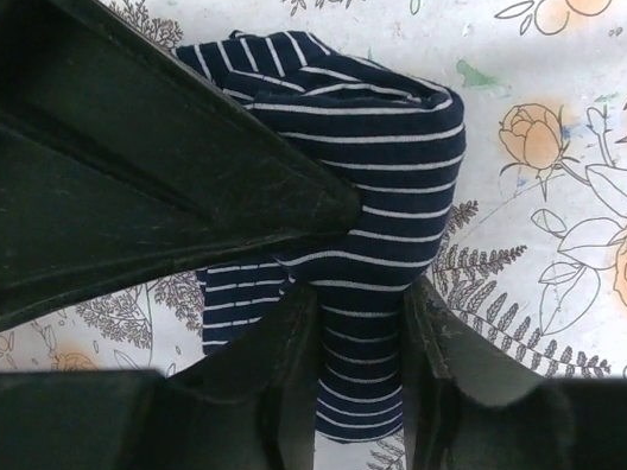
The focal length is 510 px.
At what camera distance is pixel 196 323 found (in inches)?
7.99

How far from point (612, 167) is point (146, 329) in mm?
179

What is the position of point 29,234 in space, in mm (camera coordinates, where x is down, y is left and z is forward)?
(0, 53, 102)

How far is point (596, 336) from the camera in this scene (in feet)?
0.47

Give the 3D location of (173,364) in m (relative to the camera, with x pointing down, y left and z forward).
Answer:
(0.052, 0.055, 0.214)

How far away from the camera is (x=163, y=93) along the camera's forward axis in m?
0.10

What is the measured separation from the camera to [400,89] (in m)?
0.13

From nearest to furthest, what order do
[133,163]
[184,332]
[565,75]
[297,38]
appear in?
[133,163] → [565,75] → [297,38] → [184,332]

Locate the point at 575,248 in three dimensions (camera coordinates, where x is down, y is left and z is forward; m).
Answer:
(0.004, -0.076, 0.139)

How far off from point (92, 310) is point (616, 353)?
0.20m

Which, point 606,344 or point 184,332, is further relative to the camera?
point 184,332

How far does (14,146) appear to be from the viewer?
0.09 m

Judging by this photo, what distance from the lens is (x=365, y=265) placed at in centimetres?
12.7

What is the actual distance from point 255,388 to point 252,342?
24 mm

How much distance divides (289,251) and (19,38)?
6.6cm

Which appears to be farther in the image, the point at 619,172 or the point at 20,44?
the point at 619,172

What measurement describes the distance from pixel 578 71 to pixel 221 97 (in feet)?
0.31

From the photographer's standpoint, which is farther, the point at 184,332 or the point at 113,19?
the point at 184,332

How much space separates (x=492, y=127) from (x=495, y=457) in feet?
0.36

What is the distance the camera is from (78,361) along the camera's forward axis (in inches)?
9.27

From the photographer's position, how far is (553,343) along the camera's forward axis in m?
0.15

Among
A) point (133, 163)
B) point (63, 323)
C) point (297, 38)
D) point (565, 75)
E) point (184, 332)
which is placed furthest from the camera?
point (63, 323)

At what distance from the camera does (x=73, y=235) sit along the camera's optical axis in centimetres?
10.5
